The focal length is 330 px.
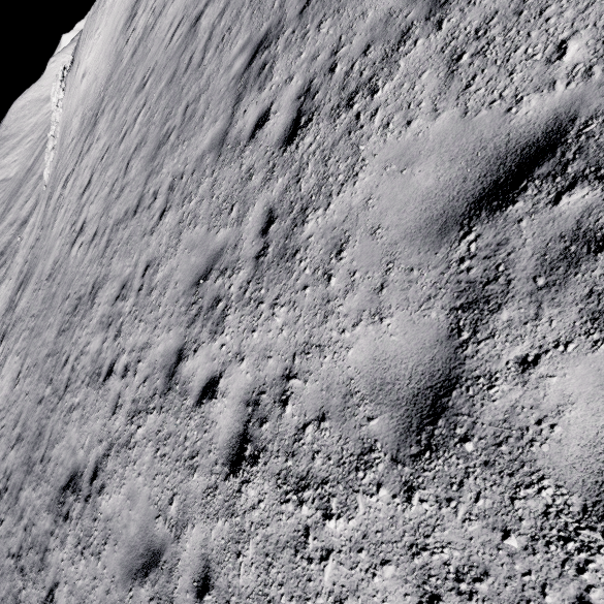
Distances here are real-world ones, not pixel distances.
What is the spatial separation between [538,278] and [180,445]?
448 cm

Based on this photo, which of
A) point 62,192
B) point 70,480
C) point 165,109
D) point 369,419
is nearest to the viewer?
point 369,419

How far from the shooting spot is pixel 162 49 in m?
12.2

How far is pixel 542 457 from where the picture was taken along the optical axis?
1783 millimetres

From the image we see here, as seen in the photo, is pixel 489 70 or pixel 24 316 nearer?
pixel 489 70

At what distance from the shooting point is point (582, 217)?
197cm

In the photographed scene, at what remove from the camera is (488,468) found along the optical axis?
1.95 meters

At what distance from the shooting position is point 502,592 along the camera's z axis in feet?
5.71

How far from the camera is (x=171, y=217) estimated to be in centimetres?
701

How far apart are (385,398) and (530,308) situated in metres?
1.17

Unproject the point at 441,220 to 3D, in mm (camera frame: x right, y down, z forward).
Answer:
(1121, -650, 2639)

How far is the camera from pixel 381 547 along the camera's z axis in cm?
225

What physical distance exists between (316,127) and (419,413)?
11.8ft

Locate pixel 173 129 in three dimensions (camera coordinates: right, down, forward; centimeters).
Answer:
(-320, -432, 856)

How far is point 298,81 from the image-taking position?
485 centimetres

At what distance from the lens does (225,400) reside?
4015 mm

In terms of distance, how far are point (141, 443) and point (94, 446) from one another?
7.44ft

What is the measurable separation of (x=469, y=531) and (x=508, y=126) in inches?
110

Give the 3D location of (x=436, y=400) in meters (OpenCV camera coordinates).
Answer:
(0.95, 0.69, 2.28)

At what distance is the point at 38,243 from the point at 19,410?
15448 mm

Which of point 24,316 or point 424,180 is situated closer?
point 424,180

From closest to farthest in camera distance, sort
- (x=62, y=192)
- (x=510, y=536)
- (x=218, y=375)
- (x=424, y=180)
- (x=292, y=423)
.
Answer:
(x=510, y=536)
(x=424, y=180)
(x=292, y=423)
(x=218, y=375)
(x=62, y=192)

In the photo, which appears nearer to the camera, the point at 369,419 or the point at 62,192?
the point at 369,419
